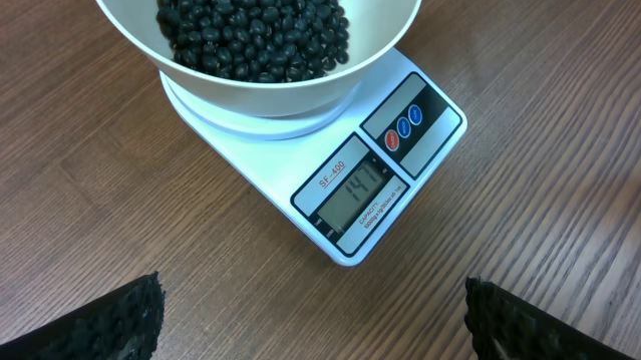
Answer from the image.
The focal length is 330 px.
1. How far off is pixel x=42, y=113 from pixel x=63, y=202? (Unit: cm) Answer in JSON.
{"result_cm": 6.8}
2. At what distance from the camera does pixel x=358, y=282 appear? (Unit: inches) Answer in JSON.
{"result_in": 8.9}
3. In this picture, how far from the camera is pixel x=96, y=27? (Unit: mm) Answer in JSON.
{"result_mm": 251}
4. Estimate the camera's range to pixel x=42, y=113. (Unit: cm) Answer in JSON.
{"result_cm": 22.8}
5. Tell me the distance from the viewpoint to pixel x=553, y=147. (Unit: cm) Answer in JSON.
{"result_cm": 27.6}
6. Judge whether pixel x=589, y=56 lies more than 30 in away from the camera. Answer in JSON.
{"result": false}
